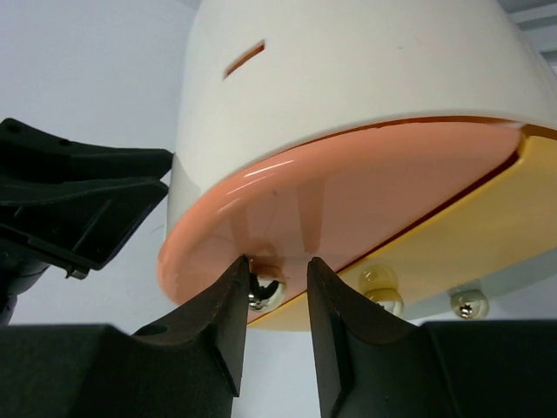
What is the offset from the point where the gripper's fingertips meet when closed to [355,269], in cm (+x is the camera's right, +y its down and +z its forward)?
(3.6, 0.5, 1.4)

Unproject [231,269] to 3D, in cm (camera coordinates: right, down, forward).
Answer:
(-1.9, 2.1, 12.6)

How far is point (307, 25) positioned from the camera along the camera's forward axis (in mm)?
125

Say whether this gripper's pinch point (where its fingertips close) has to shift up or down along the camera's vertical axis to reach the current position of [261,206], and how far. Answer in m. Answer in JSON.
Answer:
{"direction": "up", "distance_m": 0.024}

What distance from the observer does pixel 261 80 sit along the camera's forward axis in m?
0.123

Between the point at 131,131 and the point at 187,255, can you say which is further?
the point at 131,131

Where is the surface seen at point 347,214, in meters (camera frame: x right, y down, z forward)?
(0.023, 0.000, 0.124)

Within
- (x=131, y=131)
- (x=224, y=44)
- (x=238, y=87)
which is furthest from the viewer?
(x=131, y=131)

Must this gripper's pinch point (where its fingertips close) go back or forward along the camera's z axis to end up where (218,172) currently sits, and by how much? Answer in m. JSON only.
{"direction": "back", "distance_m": 0.031}

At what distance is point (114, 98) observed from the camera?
625 mm

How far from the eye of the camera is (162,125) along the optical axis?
66.9cm

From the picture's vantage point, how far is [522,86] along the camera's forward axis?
0.105 m

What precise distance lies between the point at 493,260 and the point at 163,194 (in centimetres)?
19.0

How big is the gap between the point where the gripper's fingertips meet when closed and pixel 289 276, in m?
0.019

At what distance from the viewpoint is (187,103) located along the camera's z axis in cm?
17.4

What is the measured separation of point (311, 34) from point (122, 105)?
2.013ft

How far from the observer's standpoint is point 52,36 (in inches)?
22.21

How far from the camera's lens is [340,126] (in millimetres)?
99

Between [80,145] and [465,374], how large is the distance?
0.273 meters

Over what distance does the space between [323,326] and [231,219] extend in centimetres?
4.8

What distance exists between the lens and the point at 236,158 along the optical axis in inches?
4.47

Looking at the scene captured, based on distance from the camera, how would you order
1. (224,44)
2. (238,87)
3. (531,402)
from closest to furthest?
(531,402) → (238,87) → (224,44)

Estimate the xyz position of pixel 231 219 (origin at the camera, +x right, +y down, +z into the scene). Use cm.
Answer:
(-1.9, 0.2, 12.2)

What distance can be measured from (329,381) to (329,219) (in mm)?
54

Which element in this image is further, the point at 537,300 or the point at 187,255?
the point at 537,300

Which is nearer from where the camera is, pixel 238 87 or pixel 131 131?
pixel 238 87

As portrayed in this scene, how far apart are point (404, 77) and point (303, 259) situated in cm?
8.4
